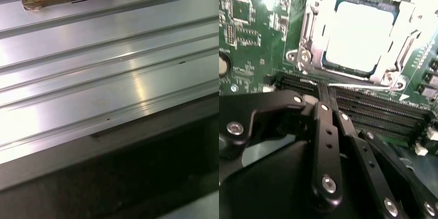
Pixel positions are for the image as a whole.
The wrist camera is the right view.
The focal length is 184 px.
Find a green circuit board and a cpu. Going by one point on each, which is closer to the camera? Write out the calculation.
Green circuit board: pixel (249, 39), depth ~ 15.4 cm
Cpu: pixel (359, 35), depth ~ 13.1 cm
Depths: 13.1 < 15.4
Closer: cpu
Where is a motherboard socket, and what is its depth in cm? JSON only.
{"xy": [313, 48], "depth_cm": 14.2}
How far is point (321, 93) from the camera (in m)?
0.142
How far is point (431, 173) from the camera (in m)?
0.168
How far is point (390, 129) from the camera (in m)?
0.175
